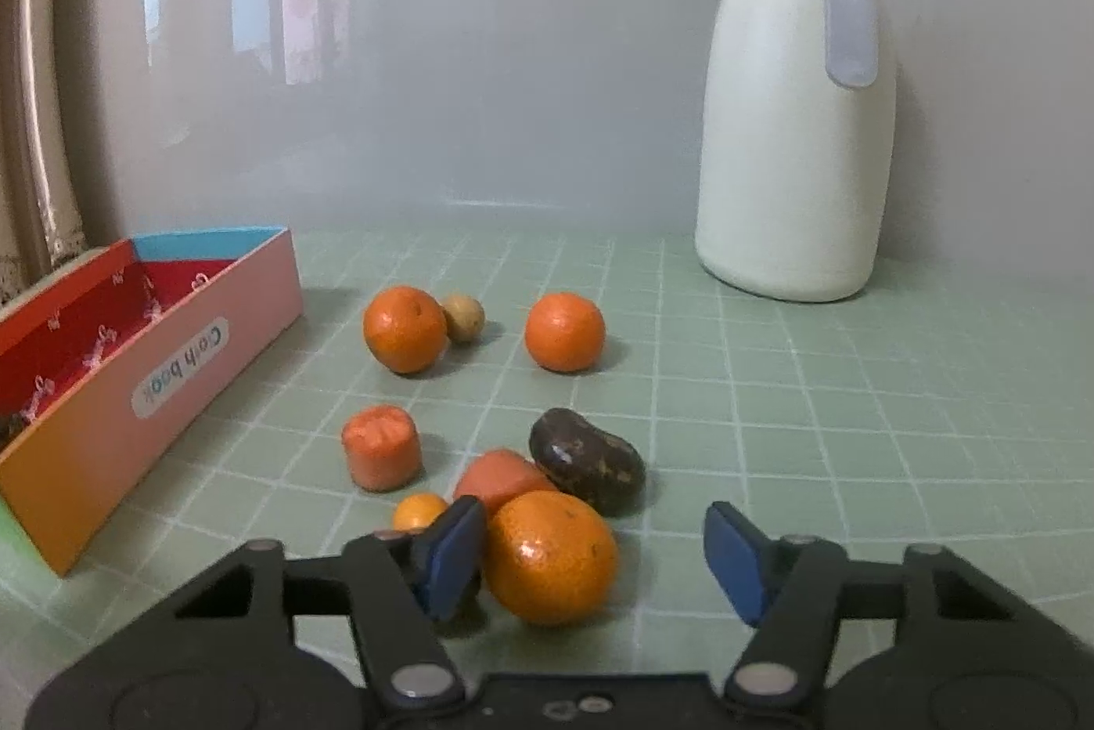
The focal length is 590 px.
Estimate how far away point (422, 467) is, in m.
0.220
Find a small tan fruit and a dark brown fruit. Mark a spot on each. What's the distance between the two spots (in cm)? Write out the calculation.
Small tan fruit: pixel (464, 315), depth ≈ 29.2 cm
Dark brown fruit: pixel (591, 464), depth ≈ 18.4 cm
Difference in the image plane ≈ 8.8 cm
Depth difference = 29.2 - 18.4 = 10.8 cm
Straight-line distance = sqrt(difference in the image plane^2 + depth difference^2) = sqrt(8.8^2 + 10.8^2) = 13.9 cm
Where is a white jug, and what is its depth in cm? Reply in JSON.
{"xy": [804, 67], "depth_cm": 27.7}
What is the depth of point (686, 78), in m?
0.406
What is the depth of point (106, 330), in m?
0.303
